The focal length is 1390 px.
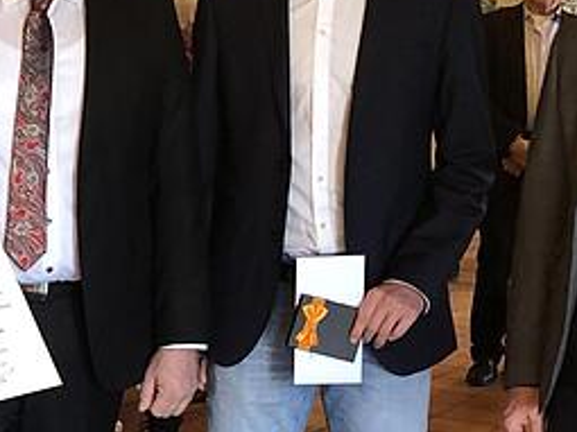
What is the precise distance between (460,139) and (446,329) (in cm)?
33

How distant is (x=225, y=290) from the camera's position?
93.8 inches

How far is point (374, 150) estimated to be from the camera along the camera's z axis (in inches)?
92.5

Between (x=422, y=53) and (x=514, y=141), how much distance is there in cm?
353

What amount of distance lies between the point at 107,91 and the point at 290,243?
1.35ft

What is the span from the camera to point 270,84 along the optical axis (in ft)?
7.75

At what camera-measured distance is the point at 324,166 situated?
238 cm

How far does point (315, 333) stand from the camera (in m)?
2.29

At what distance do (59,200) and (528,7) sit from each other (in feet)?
13.4

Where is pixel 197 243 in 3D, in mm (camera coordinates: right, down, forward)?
(-155, 46, 2382)

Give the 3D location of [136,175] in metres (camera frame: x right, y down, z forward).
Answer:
(-0.26, -0.07, 2.37)

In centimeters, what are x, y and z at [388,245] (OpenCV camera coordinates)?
(17, 5, 239)

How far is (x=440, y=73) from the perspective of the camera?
2407 millimetres

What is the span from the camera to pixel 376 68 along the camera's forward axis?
2.35m

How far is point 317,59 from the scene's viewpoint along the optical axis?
7.77 ft

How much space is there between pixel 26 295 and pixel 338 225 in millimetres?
543

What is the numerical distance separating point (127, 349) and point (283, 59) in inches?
22.0

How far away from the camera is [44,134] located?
2297 mm
